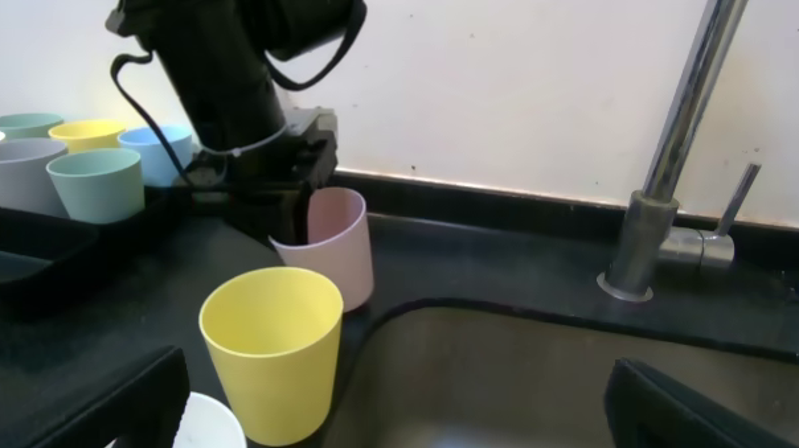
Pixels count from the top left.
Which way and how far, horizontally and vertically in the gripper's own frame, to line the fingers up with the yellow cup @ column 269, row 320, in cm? 8.5 centimeters left; 10.5 centimeters down
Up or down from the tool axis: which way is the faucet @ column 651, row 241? down
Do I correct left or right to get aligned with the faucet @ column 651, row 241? right
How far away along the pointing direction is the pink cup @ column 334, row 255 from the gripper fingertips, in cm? 18.5 centimeters
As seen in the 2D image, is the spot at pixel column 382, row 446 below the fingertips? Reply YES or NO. YES
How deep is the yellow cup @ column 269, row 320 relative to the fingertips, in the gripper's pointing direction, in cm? 13.4 centimeters
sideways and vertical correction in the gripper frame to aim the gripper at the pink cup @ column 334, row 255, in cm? 5.1 centimeters left; 8.9 centimeters down
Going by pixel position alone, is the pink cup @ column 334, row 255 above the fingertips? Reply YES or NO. YES
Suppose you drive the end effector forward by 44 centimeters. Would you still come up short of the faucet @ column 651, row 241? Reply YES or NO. NO
